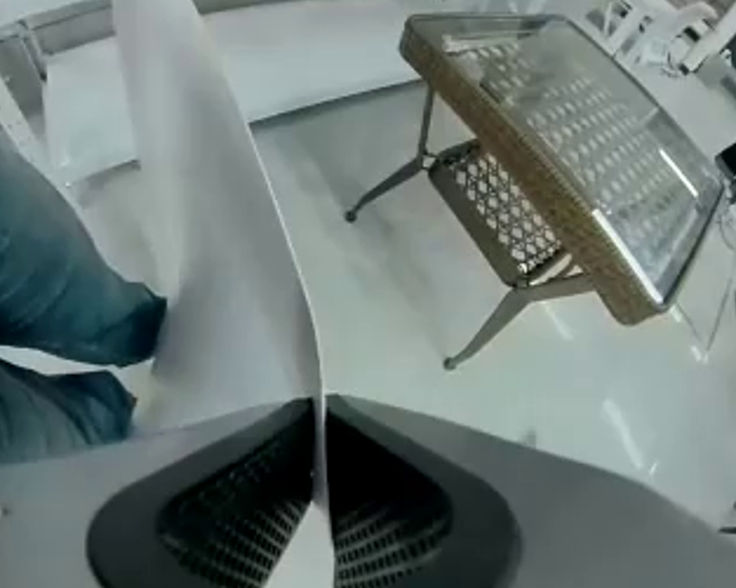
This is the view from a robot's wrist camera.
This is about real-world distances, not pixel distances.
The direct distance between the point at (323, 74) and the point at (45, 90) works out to 38 inches.
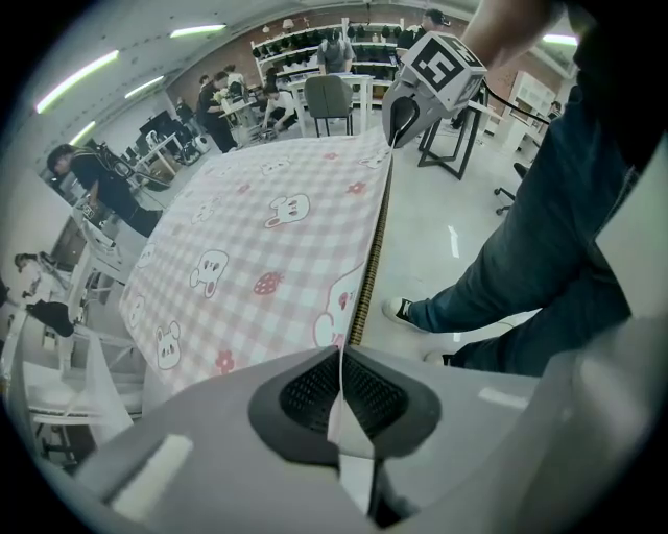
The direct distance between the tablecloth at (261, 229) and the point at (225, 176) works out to 10 inches.
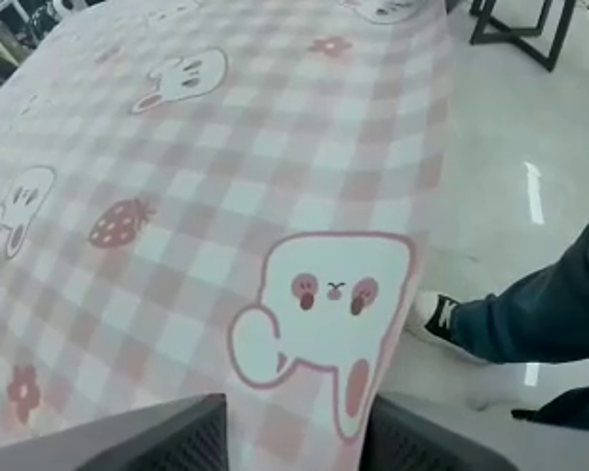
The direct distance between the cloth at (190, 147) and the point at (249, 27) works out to 6 inches.
